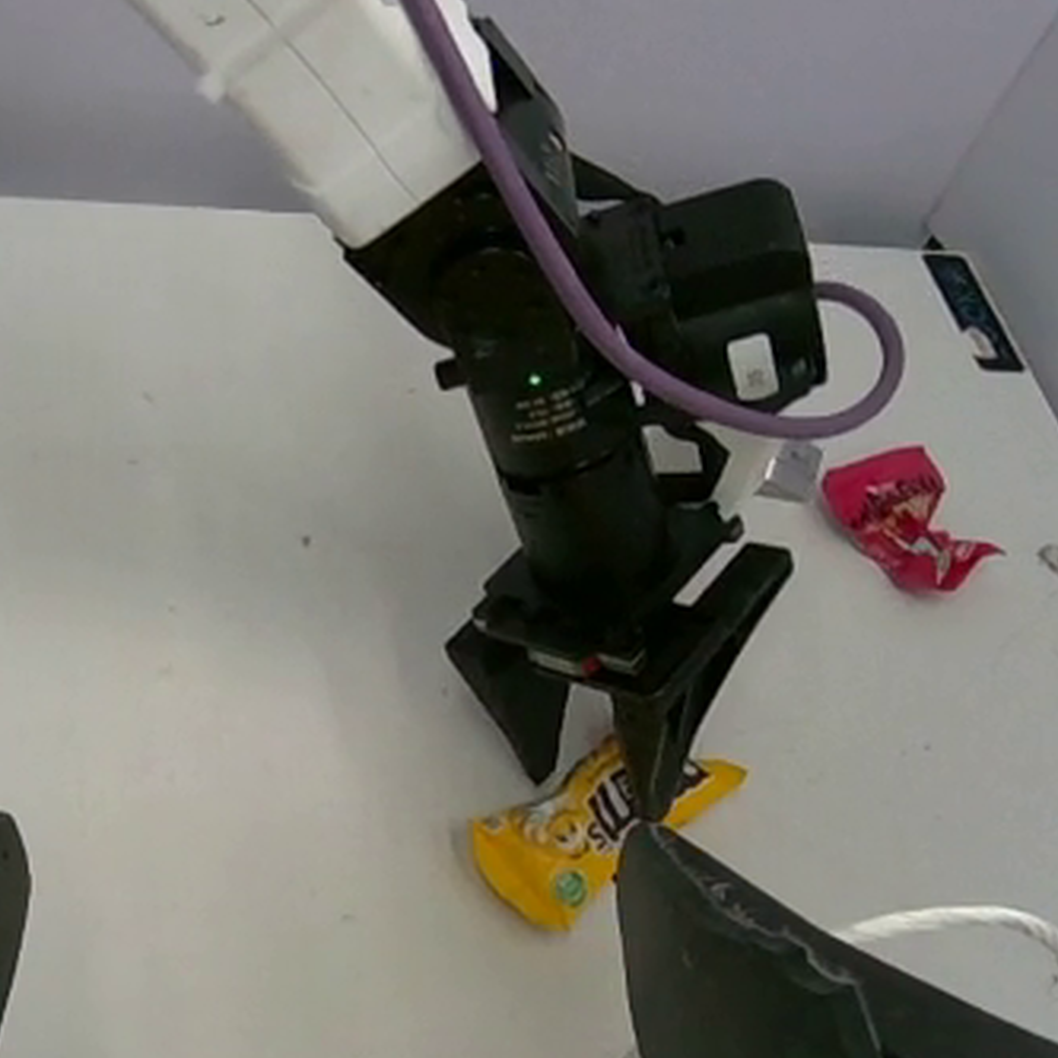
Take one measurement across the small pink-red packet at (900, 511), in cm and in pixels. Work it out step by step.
Actual size ~ 8.8 cm
Opposite edges: (862, 461), (957, 585)
Size in the image = sqrt((957 - 862)**2 + (585 - 461)**2) = 156 px
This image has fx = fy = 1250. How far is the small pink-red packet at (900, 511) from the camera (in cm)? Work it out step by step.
Distance = focal length * actual size / size in the image = 1250 * 8.8 / 156 = 70.5 cm
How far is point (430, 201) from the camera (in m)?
0.357
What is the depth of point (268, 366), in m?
0.686
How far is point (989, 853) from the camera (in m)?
0.601
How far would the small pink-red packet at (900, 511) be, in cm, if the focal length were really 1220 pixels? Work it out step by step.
Distance = focal length * actual size / size in the image = 1220 * 8.8 / 156 = 68.8 cm
